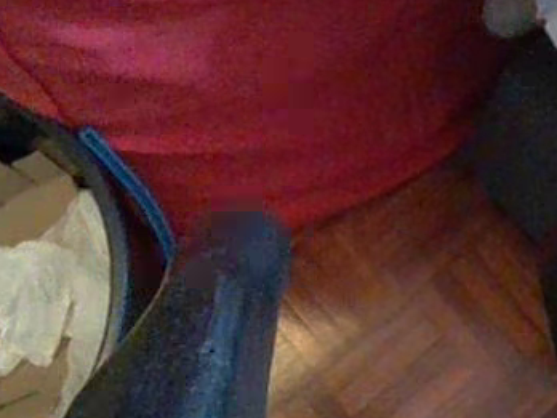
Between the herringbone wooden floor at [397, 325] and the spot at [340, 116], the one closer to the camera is the spot at [340, 116].
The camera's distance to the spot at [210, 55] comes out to 0.368 m.
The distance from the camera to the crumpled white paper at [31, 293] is 0.515 m.
